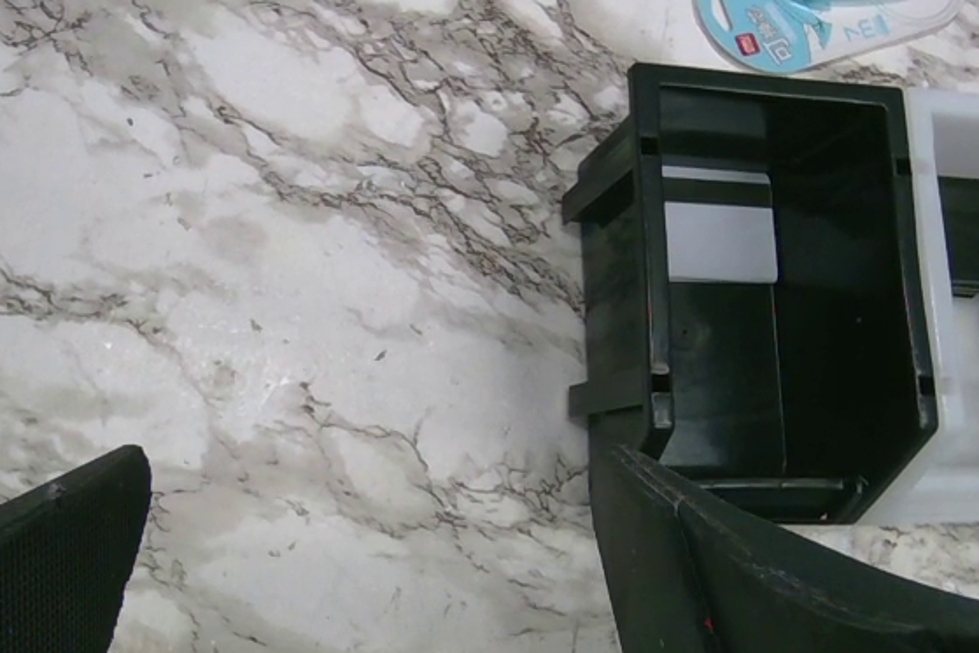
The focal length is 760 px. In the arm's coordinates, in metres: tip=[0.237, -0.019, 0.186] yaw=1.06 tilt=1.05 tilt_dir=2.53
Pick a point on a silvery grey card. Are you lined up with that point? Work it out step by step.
Silvery grey card: at (718, 224)
Where the gripper would land if lowered straight down: (314, 477)
Gap right in the image ~ 0.191 m
Gap up in the image ~ 0.118 m
Image right, in the arm's axes = (cos(yaw), sin(yaw)) = (cos(1.06), sin(1.06)) = (0.489, 0.872)
Image up, in the arm's axes = (-sin(yaw), cos(yaw)) = (-0.872, 0.489)
Move = gap right * image right + gap up * image up = 0.191 * (0.489, 0.872) + 0.118 * (-0.872, 0.489) = (-0.009, 0.224) m
New position = tip + move = (0.237, -0.019) + (-0.009, 0.224) = (0.228, 0.205) m
Distance to move = sqrt((-0.009)**2 + 0.224**2) = 0.224 m
Lined up (within 0.02 m)? 0.224 >= 0.02, so no
